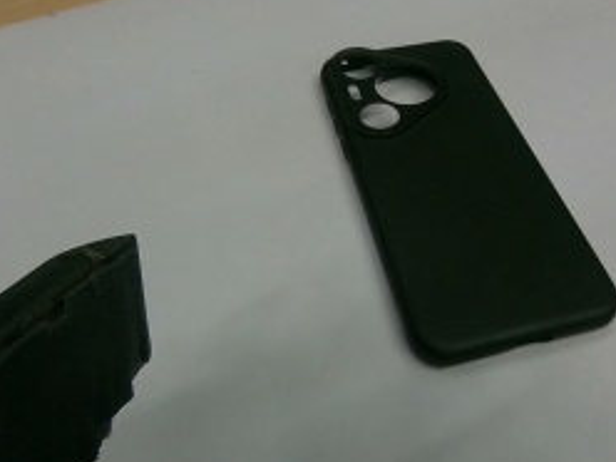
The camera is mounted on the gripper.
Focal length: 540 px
the case near (473, 207) depth estimate: 8.1 inches.
more distant: point (465, 18) or point (38, 348): Point (465, 18).
point (194, 33) depth: 11.8 inches.
point (396, 48) camera range: 10.5 inches.
point (75, 135) distance to camera: 10.1 inches.
point (582, 8) depth: 11.7 inches.
point (204, 309) depth (from camera): 7.8 inches.
d(the case near (473, 207), point (75, 135)): 7.1 inches.
